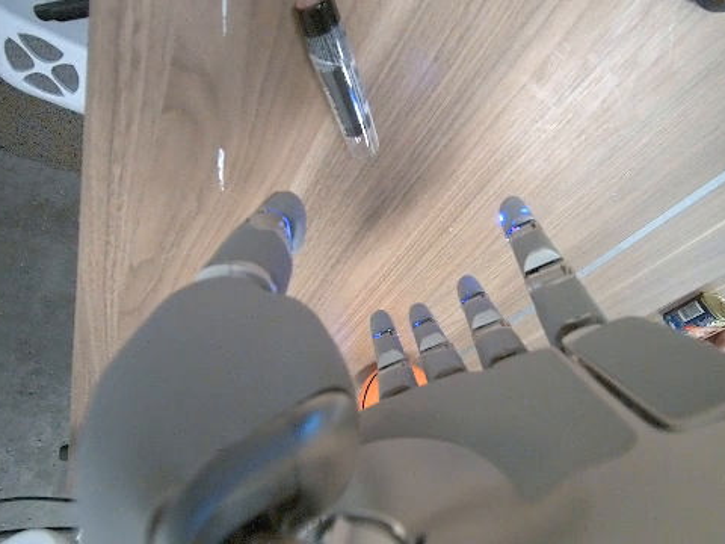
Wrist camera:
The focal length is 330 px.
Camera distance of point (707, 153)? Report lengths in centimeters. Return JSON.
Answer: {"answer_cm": 27.7}
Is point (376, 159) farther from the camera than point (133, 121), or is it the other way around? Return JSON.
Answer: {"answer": "point (376, 159)"}
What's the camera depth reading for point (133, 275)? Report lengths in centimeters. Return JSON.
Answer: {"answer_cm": 27.7}
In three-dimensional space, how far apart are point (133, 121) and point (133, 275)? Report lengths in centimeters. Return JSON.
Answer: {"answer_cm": 12.8}
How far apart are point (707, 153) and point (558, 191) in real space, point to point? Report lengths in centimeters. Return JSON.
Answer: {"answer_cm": 13.3}
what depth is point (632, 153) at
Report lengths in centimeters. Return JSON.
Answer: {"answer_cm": 26.3}
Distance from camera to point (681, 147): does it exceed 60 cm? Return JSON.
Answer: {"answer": false}
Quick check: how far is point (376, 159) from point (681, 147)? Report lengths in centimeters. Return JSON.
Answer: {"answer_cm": 25.8}
